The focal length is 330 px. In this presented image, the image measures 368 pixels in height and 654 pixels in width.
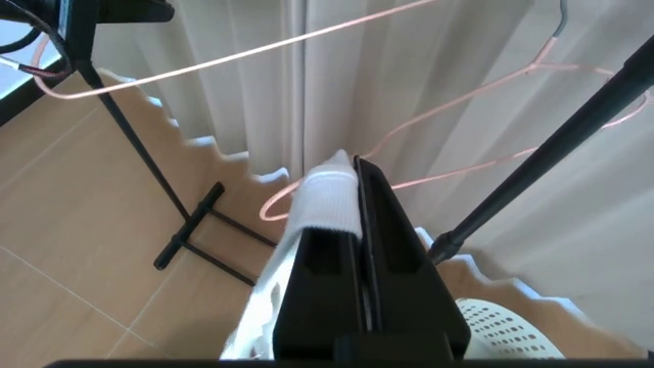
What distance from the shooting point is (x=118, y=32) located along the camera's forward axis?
1278mm

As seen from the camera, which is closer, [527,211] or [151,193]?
[527,211]

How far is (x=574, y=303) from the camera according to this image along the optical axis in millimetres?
1177

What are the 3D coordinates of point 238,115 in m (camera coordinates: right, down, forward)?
(-0.327, -0.261, 1.245)

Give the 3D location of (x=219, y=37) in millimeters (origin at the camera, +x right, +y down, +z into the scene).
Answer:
(-306, -423, 949)

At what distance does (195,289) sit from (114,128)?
2.951ft

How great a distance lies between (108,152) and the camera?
1478mm

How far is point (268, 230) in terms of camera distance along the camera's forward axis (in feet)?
4.432

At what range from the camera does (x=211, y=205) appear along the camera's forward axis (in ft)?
4.501

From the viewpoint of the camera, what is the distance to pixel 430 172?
0.948 m

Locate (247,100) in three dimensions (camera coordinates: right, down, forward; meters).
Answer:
(-0.250, -0.269, 1.064)

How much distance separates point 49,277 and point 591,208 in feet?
5.586

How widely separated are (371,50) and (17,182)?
5.026 ft

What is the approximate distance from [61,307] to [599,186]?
1.640 meters

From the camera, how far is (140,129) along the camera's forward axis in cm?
155.9

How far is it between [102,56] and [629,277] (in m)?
2.164

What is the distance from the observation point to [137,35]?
1.082 metres

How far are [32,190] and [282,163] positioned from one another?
1030mm

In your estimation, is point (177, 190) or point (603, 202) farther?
point (177, 190)

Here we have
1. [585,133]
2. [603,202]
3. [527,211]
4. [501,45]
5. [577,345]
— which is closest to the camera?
[585,133]

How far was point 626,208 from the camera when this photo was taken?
2.410ft

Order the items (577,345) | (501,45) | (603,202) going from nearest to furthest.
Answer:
(501,45) → (603,202) → (577,345)

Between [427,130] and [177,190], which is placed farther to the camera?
[177,190]
